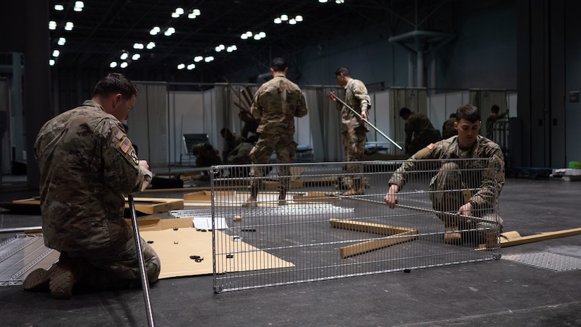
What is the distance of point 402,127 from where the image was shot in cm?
1636

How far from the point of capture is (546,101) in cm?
1195

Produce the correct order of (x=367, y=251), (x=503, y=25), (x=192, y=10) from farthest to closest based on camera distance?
(x=192, y=10) → (x=503, y=25) → (x=367, y=251)

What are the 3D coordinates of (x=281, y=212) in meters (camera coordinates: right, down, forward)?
(-0.05, 0.29, 3.23)

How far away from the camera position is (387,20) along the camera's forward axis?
20.4 metres

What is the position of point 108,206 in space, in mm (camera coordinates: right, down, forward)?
(-1026, 244, 3049)

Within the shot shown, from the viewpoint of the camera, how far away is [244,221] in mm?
3260

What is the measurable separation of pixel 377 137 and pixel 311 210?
631 inches

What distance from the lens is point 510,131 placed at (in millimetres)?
12703

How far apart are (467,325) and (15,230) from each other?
4.23m

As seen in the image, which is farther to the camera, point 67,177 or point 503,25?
point 503,25

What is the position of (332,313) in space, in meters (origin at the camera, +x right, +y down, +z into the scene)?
(0.20, 0.71, 2.57)

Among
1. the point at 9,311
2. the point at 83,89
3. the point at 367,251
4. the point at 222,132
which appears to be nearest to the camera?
the point at 9,311

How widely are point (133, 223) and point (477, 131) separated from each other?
2.62 m

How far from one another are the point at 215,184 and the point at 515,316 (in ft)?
5.47

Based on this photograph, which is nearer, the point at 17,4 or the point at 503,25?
the point at 17,4

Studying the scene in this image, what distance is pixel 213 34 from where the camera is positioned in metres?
24.3

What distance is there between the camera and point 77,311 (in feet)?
8.78

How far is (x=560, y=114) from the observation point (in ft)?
38.2

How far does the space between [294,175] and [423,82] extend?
16.7 m

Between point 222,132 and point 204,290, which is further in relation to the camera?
point 222,132

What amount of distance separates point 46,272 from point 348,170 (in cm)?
194

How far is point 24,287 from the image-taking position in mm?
3068
